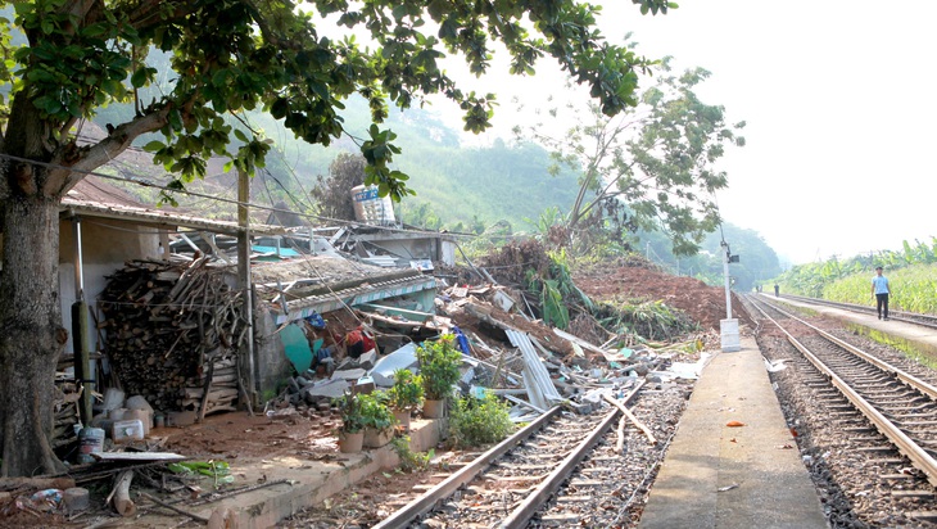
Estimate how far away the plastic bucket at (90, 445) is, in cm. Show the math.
Opposite edges: (90, 426), (90, 462)
Real size ≈ 39.8 cm
Apparent size = 462 − 426 = 36 px
Focal length ≈ 730 px
Distance = focal length × real size / apparent size = 730 × 39.8 / 36 = 807.1 cm
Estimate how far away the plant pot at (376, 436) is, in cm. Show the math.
Opposite edges: (363, 437), (393, 435)
Real size ≈ 37.9 cm
Apparent size = √((393 − 363)² + (437 − 435)²) = 30 px
Distance = focal length × real size / apparent size = 730 × 37.9 / 30 = 922.2 cm
